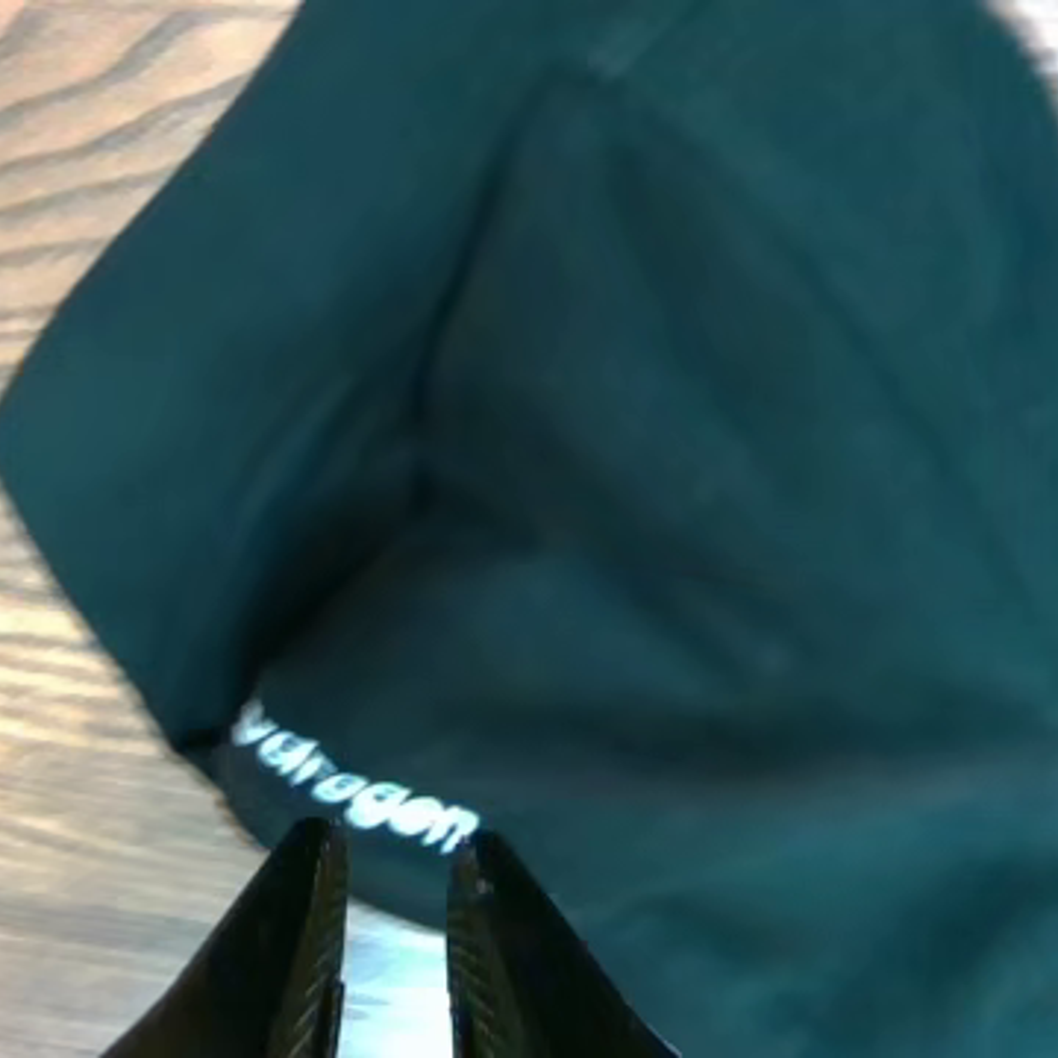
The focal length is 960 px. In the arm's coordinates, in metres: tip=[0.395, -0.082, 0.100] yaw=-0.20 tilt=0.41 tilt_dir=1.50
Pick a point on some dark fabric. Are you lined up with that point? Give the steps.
Dark fabric: at (650, 424)
Where the gripper would land: (426, 672)
Error right in the image ≈ 0.044 m
Error up in the image ≈ 0.051 m
Image right, in the arm's axes = (cos(yaw), sin(yaw)) = (cos(-0.20), sin(-0.20)) = (0.980, -0.199)
Image up, in the arm's axes = (-sin(yaw), cos(yaw)) = (0.199, 0.980)
Move = error right × image right + error up × image up = 0.044 × (0.980, -0.199) + 0.051 × (0.199, 0.980) = (0.053, 0.041) m
Goal = tip + move = (0.395, -0.082) + (0.053, 0.041) = (0.448, -0.041) m
Distance to move = √(0.053² + 0.041²) = 0.067 m
Lined up (within 0.02 m)? 0.067 ≥ 0.02, so no
